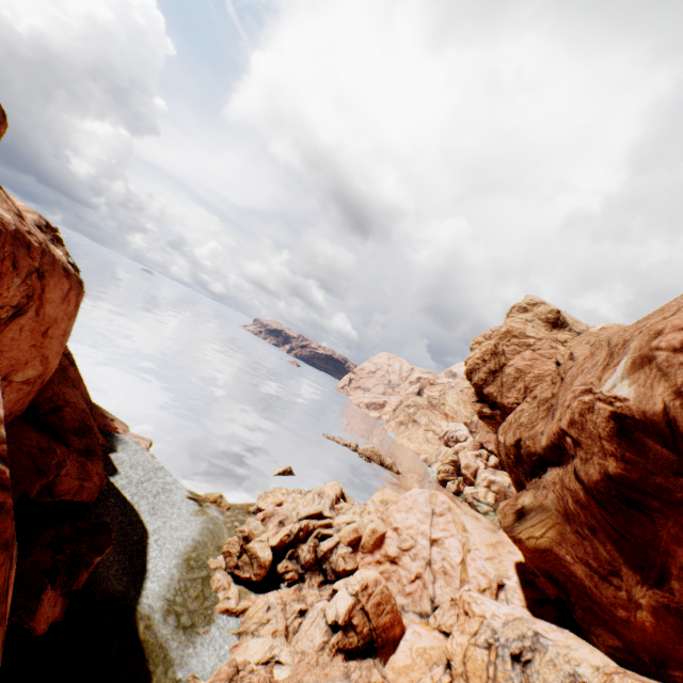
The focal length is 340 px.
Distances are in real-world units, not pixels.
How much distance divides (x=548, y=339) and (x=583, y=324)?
17484mm

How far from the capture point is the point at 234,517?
28656 millimetres

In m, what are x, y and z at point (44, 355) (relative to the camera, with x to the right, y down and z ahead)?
(-16.79, 0.81, 19.30)

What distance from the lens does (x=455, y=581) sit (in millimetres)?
20828

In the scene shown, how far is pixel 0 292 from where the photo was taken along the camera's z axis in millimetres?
12250

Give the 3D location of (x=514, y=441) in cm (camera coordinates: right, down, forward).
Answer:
(1020, 587, 2009)

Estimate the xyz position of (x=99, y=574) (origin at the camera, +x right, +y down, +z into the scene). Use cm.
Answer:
(-1124, 1084, 1588)

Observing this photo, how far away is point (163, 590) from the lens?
1831 centimetres

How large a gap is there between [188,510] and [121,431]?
12344mm

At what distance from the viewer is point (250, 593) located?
20906 mm

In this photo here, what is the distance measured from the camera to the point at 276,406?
245ft

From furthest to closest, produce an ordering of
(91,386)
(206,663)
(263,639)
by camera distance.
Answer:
(91,386)
(263,639)
(206,663)

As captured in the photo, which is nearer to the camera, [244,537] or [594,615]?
[594,615]

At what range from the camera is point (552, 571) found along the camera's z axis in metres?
15.4

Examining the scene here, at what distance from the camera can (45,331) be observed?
61.2 feet

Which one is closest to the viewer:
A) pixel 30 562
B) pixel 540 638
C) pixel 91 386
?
pixel 30 562

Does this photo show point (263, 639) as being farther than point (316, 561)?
No

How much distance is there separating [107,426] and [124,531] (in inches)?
567

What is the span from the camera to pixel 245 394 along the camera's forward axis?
235ft

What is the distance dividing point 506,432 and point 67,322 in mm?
28670

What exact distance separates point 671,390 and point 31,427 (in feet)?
98.0

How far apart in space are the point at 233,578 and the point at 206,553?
2437mm

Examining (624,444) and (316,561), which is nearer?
(624,444)
